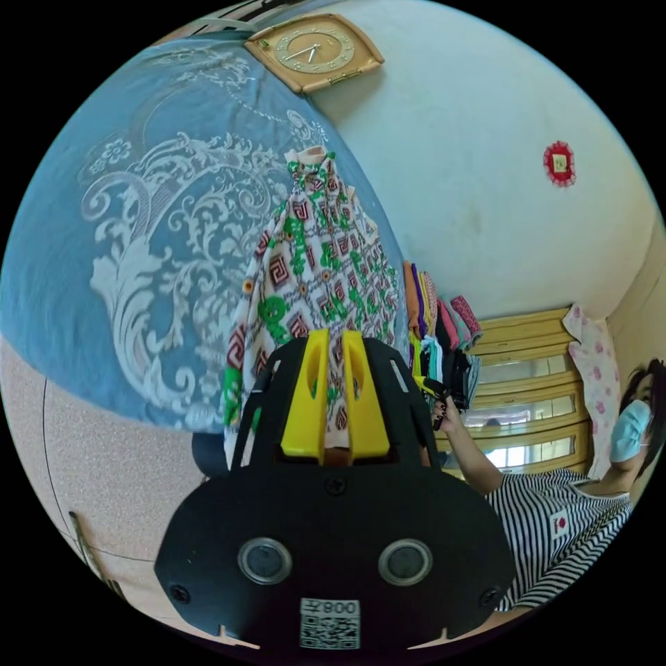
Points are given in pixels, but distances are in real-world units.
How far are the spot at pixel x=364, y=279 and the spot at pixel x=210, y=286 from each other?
Around 0.556m, point to point.
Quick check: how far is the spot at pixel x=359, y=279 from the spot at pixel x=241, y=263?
That's roughly 0.449m.
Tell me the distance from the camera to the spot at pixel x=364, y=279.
Looks like 0.686m.
